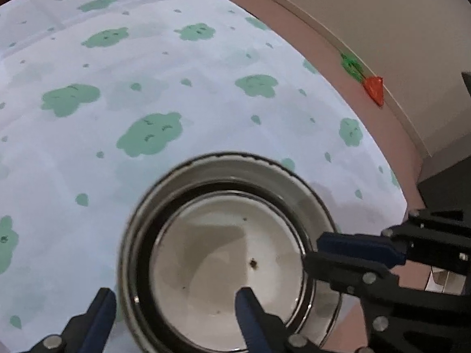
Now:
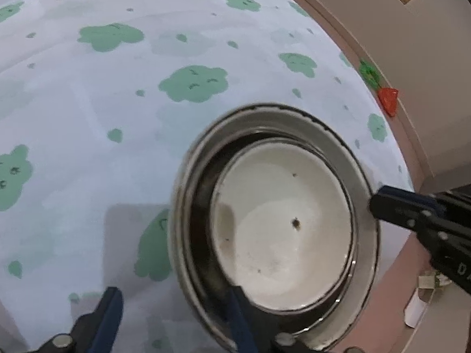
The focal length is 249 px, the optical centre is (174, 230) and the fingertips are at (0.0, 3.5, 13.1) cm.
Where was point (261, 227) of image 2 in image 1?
[218, 271]
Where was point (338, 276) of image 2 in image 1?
[290, 314]
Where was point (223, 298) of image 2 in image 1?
[174, 342]
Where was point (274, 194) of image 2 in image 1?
[227, 239]
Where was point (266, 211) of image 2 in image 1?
[221, 256]
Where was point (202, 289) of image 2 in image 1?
[156, 338]
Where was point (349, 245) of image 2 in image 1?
[300, 287]
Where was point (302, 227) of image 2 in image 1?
[259, 266]
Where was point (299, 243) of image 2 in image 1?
[257, 282]
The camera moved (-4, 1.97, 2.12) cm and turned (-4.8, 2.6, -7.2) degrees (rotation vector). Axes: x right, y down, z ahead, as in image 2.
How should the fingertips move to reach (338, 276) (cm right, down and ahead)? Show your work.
Same point in image 1: (290, 314)
Lens distortion: too large to triangulate
Depth by eye ≈ 14.7 cm
Right of the camera ≈ 11.6 cm
Down from the camera ≈ 3.3 cm
Offset = (right, down, depth) − fingertips = (11.6, 3.3, 14.7) − (0.0, 3.5, 13.1) = (11.6, -0.2, 1.6) cm
Between the fingers? no
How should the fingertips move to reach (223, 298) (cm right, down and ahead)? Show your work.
Same point in image 1: (174, 342)
Lens distortion: small
Corrected for the turn = (174, 342) rotated by (4.8, -2.6, 7.2) degrees = (151, 316)
Shift in x = 151 − 223 = -72 px
Pixels from centre = 151 − 174 = -23 px
Depth = (focal length × move right − pixels from centre × move ahead) ÷ shift = (249 × (-4) − (-23) × 2.12) ÷ (-72) = (-996 − (-48.76)) ÷ (-72) = -947.24 ÷ (-72) = 13.2 cm
Right of the camera ≈ 2.7 cm
Down from the camera ≈ 3.8 cm
Offset = (right, down, depth) − fingertips = (2.7, 3.8, 13.2) − (0.0, 3.5, 13.1) = (2.7, 0.3, 0.1) cm
Between the fingers? maybe
